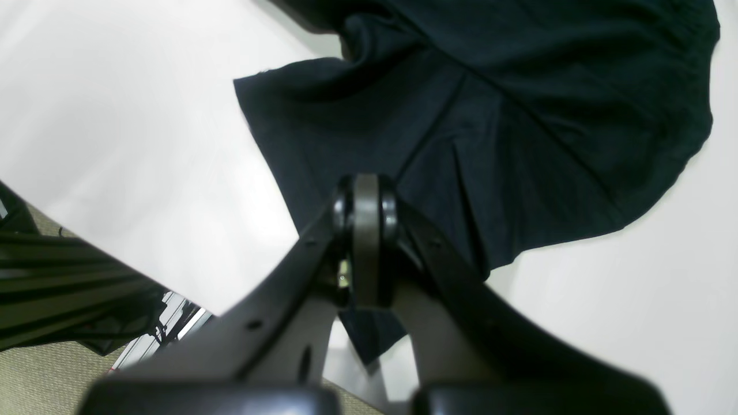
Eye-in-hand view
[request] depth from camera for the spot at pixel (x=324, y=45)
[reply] 222 mm
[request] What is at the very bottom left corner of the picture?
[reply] It is a tan floor with a carpet-like texture.
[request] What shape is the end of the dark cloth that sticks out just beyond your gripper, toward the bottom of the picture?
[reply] A pointed corner
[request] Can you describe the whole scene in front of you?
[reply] A dark, crumpled cloth is spread over a smooth white surface, with your black gripper reaching in from the bottom. Past the edge of the surface at the lower left, there is dark, folded material above a tan, carpet-like floor.
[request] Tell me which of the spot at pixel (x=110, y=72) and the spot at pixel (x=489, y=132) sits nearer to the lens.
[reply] the spot at pixel (x=110, y=72)
